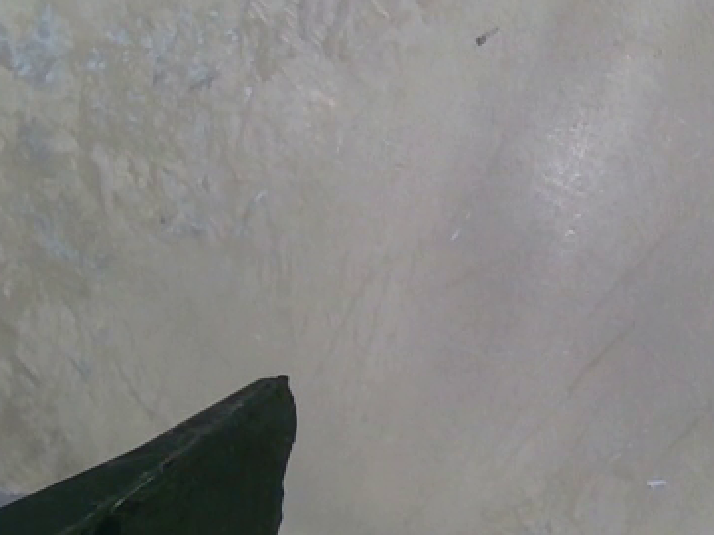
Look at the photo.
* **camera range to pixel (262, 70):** 31 centimetres
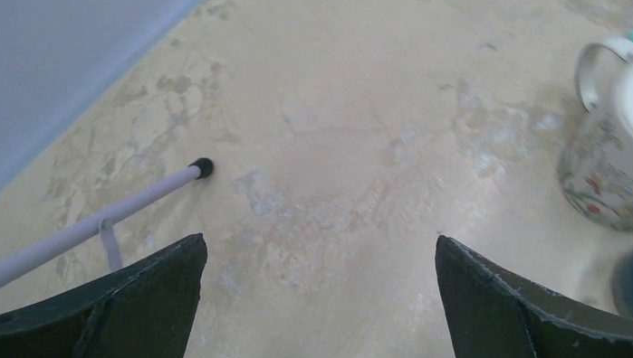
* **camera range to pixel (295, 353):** 32 centimetres
